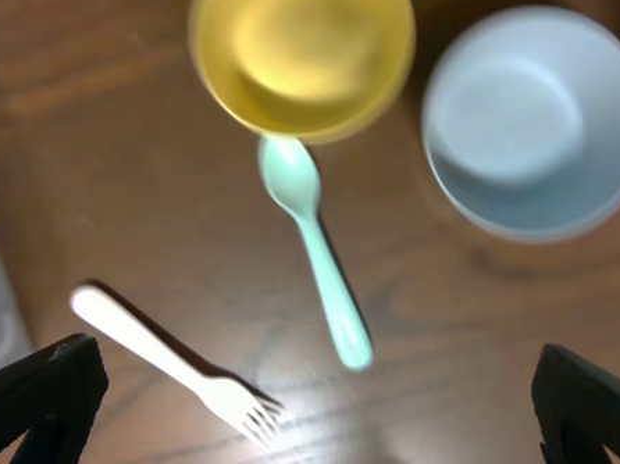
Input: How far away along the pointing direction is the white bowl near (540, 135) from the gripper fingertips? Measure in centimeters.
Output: Roughly 20.6 centimeters.
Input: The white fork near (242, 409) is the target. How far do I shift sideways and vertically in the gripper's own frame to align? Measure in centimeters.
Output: Left 4.7 centimeters, down 17.1 centimeters.
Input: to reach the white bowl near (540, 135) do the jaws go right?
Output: Yes.
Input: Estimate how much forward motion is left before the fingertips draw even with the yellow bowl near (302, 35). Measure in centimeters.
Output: Roughly 23.6 centimeters.
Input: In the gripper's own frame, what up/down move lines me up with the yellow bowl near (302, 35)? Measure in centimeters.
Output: Up 5.4 centimeters.
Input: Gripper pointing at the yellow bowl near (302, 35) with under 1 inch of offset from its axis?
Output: No.
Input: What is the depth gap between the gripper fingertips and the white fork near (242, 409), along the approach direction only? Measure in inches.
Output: Roughly 5.7 inches.
